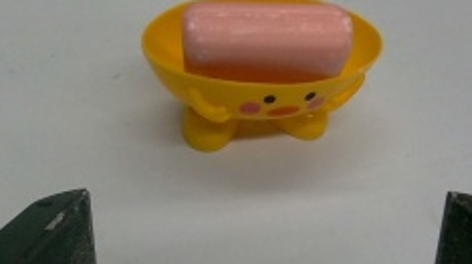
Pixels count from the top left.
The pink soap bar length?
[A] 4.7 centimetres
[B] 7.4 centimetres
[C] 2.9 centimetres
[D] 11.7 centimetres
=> B
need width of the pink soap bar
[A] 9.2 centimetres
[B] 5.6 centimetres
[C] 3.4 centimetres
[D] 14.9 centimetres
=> C
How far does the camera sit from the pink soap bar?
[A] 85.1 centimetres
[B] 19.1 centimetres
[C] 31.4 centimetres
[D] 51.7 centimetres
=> B
